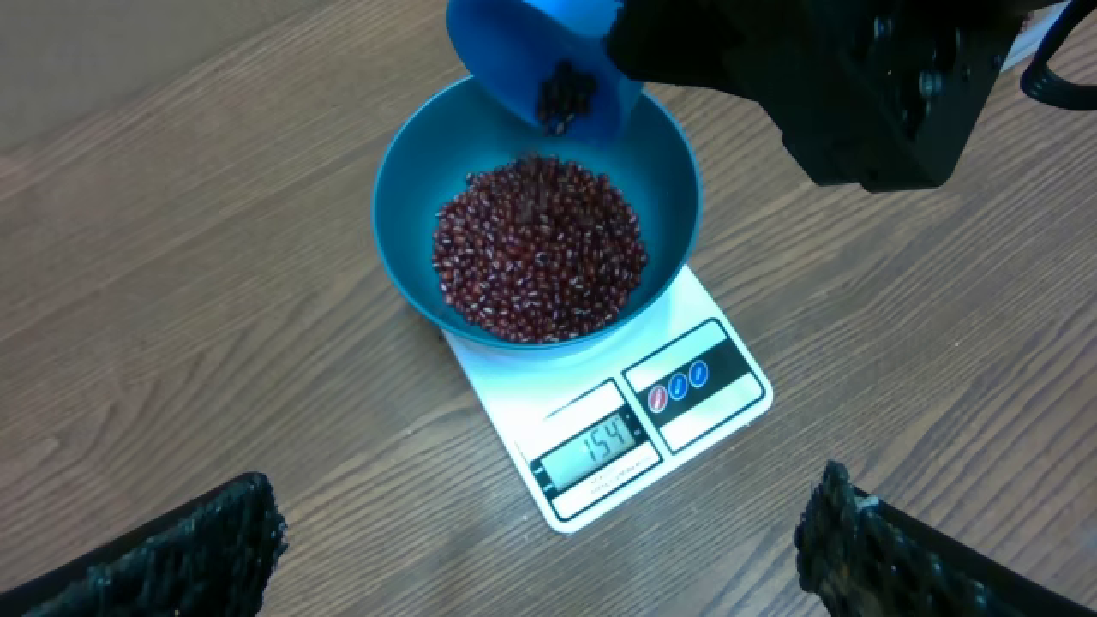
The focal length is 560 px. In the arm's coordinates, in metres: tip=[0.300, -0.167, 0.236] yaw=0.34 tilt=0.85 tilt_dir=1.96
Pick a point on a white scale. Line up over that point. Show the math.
White scale: pixel (611, 408)
Where the gripper would land: (569, 529)
Gap right in the picture ≈ 0.024 m
Gap up in the picture ≈ 0.065 m
Picture right, in the arm's axes = (cos(yaw), sin(yaw)) = (cos(0.34), sin(0.34)) = (0.943, 0.333)
Picture up, in the arm's axes = (-sin(yaw), cos(yaw)) = (-0.333, 0.943)
Move = gap right × picture right + gap up × picture up = 0.024 × (0.943, 0.333) + 0.065 × (-0.333, 0.943) = (0.001, 0.069) m
New position = tip + move = (0.300, -0.167) + (0.001, 0.069) = (0.301, -0.098) m
Distance to move = √(0.001² + 0.069²) = 0.069 m
Lined up already (within 0.02 m)? 0.069 ≥ 0.02, so no
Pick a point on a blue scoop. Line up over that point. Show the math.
Blue scoop: pixel (511, 35)
Where the gripper would land: (569, 529)
Gap right in the picture ≈ -0.022 m
Gap up in the picture ≈ 0.188 m
Picture right, in the arm's axes = (cos(yaw), sin(yaw)) = (cos(0.34), sin(0.34)) = (0.943, 0.333)
Picture up, in the arm's axes = (-sin(yaw), cos(yaw)) = (-0.333, 0.943)
Move = gap right × picture right + gap up × picture up = -0.022 × (0.943, 0.333) + 0.188 × (-0.333, 0.943) = (-0.083, 0.170) m
New position = tip + move = (0.300, -0.167) + (-0.083, 0.170) = (0.217, 0.003) m
Distance to move = √((-0.083)² + 0.170²) = 0.189 m
Lined up already (within 0.02 m)? 0.189 ≥ 0.02, so no
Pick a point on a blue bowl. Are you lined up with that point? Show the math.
Blue bowl: pixel (463, 136)
Where the gripper would land: (569, 529)
Gap right in the picture ≈ -0.061 m
Gap up in the picture ≈ 0.211 m
Picture right, in the arm's axes = (cos(yaw), sin(yaw)) = (cos(0.34), sin(0.34)) = (0.943, 0.333)
Picture up, in the arm's axes = (-sin(yaw), cos(yaw)) = (-0.333, 0.943)
Move = gap right × picture right + gap up × picture up = -0.061 × (0.943, 0.333) + 0.211 × (-0.333, 0.943) = (-0.128, 0.179) m
New position = tip + move = (0.300, -0.167) + (-0.128, 0.179) = (0.172, 0.012) m
Distance to move = √((-0.128)² + 0.179²) = 0.220 m
Lined up (within 0.02 m)? 0.220 ≥ 0.02, so no
